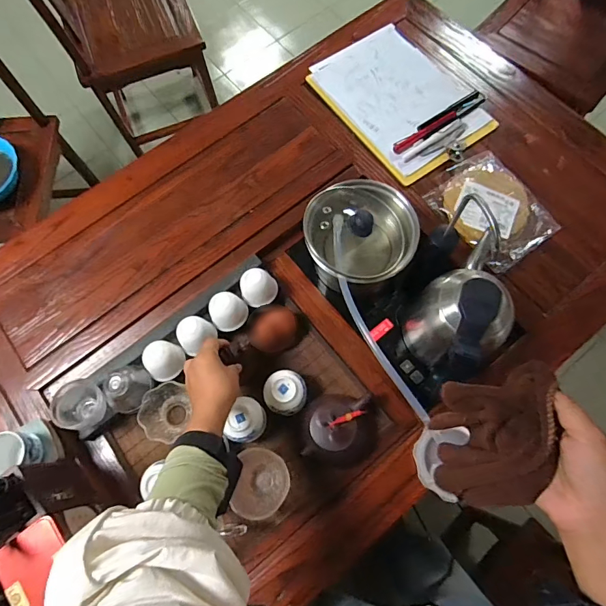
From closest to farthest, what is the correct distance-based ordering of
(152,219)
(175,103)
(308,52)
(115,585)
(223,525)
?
1. (115,585)
2. (223,525)
3. (152,219)
4. (308,52)
5. (175,103)

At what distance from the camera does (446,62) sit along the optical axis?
880 millimetres

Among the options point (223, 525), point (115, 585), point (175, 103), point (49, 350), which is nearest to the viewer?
point (115, 585)

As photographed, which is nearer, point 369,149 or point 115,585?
point 115,585

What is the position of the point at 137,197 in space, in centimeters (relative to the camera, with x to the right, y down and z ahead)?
(-31.5, -20.1, 79.0)

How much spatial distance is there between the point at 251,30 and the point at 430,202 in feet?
5.76

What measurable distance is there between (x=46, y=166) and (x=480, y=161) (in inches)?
47.67

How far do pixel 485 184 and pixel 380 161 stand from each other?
0.19 m

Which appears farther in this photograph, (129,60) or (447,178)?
(129,60)

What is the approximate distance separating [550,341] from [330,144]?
0.52 metres

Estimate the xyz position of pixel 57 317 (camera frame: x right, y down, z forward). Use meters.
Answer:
(-0.420, 0.025, 0.712)

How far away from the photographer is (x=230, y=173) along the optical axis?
0.80 metres

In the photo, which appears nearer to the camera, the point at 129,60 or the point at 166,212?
the point at 166,212

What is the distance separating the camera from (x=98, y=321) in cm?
71.3

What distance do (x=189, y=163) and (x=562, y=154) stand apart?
0.71m

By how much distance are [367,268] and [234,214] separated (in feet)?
0.86

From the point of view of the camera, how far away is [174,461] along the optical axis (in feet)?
1.40

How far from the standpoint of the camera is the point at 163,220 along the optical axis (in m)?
0.77

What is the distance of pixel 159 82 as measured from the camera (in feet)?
6.02

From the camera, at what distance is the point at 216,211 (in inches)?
30.05

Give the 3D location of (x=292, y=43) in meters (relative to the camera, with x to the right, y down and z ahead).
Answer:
(-0.051, -1.230, 1.969)

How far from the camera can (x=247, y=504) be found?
596mm

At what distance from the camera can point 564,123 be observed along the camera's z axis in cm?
80.8
